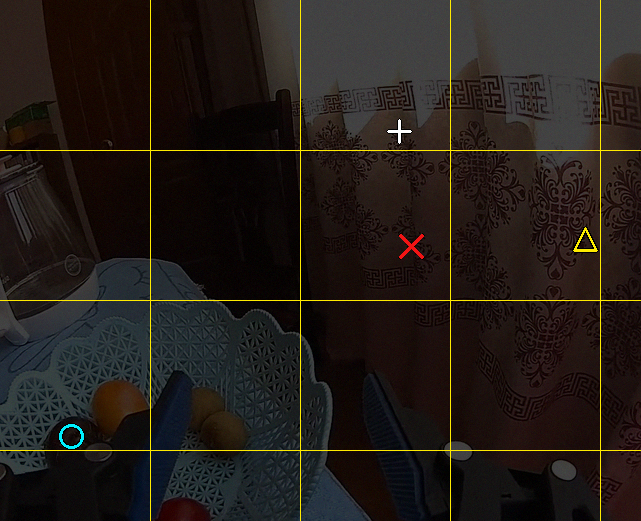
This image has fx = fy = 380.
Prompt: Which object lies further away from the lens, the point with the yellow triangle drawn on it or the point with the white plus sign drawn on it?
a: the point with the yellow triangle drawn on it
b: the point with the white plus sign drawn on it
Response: b

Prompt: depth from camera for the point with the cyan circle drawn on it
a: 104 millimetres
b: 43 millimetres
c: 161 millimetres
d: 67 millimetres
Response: c

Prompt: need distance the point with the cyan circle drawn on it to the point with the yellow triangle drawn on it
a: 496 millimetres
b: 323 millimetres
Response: a

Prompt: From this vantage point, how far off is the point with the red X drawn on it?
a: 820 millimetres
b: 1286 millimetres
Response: a

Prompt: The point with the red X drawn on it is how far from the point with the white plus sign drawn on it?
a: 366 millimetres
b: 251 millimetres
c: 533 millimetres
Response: b

